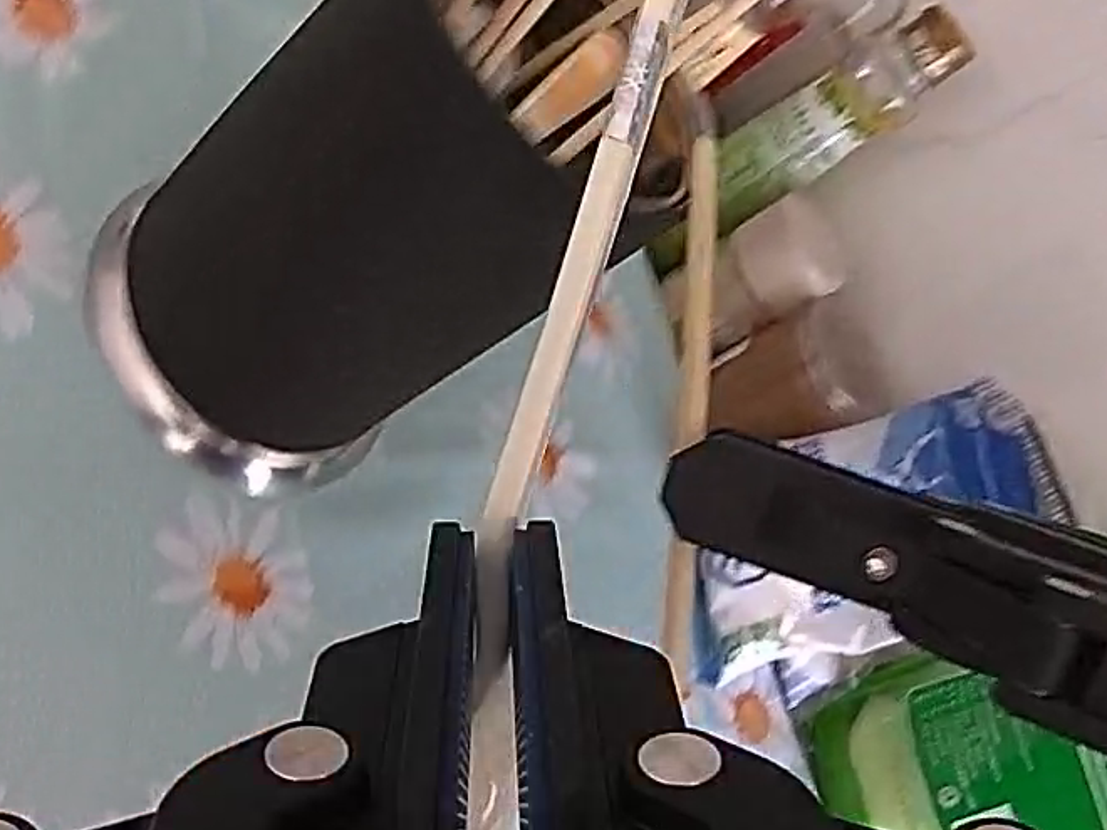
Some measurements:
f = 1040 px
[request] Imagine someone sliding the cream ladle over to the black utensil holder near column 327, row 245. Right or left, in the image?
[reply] left
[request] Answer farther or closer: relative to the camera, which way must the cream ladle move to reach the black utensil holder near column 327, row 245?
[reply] farther
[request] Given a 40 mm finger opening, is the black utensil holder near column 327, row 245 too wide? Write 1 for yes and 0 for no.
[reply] 1
